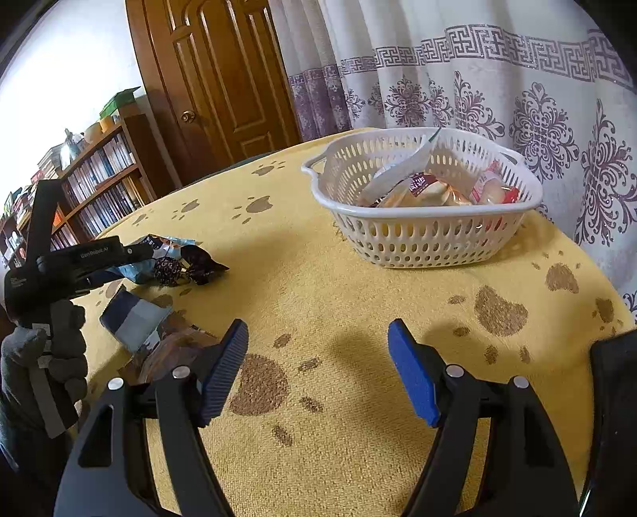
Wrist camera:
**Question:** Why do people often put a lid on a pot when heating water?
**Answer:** A lid traps heat and steam, so the water boils faster.

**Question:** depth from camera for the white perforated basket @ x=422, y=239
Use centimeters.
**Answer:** It's about 13.4 centimeters away.

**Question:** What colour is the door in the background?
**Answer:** The door is brown.

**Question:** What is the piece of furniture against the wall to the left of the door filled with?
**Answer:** Rows of books

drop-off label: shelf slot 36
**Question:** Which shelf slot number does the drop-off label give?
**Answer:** Slot 36

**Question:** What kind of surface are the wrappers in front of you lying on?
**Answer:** They are lying on a table covered with a fuzzy cloth that has a paw-print pattern.

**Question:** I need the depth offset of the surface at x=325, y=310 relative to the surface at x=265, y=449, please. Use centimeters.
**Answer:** It's 6.6 centimeters deeper.

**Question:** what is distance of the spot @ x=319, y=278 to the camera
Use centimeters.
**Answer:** 19.5 centimeters or so.

